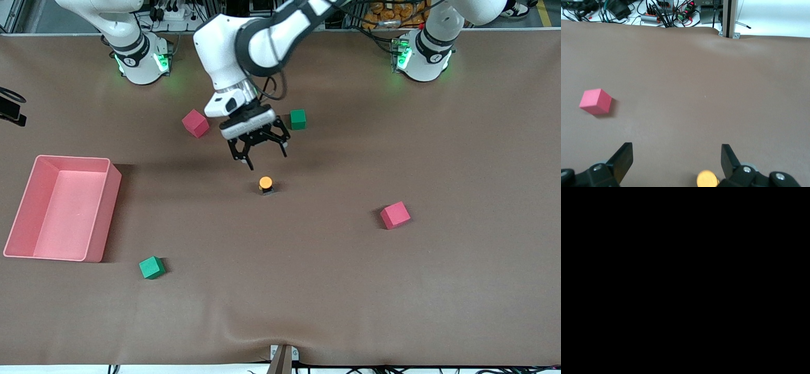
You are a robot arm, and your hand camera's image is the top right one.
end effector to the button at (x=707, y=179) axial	10.9 centimetres
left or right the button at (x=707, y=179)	right
